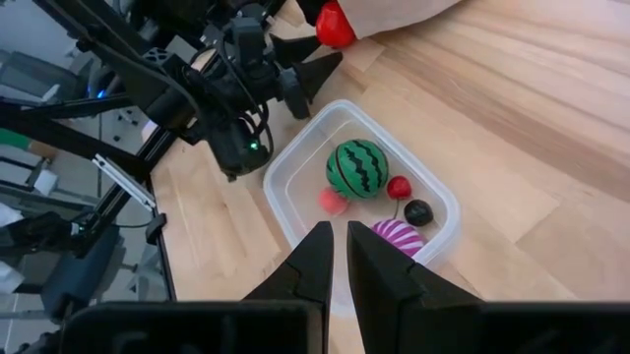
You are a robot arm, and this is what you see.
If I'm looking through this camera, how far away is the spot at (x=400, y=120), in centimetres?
36.2cm

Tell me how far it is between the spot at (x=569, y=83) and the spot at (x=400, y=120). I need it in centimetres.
15.2cm

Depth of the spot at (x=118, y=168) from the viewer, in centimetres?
63.7cm

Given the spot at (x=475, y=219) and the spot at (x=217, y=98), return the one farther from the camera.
the spot at (x=217, y=98)

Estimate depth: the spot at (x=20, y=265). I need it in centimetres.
157.4cm

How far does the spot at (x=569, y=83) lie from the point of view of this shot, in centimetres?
27.3cm

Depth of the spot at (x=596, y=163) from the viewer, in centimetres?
24.2cm

